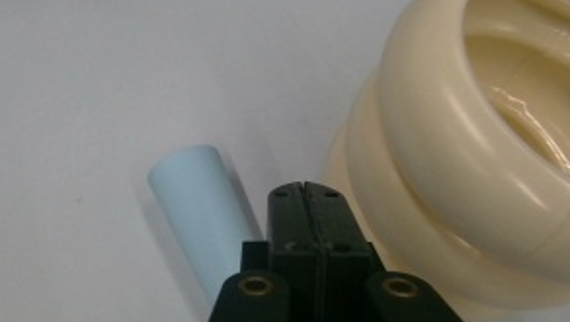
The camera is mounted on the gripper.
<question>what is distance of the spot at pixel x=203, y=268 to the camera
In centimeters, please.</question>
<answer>15.1 cm.</answer>
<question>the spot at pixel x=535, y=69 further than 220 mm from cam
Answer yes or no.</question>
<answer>No.</answer>
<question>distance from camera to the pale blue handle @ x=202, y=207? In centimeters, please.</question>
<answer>15.1 cm.</answer>
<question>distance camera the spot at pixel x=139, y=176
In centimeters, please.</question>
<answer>18.3 cm.</answer>
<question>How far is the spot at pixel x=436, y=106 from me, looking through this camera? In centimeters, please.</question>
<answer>10.4 cm.</answer>
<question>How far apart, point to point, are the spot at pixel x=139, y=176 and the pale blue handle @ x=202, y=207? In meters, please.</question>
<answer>0.048 m.</answer>
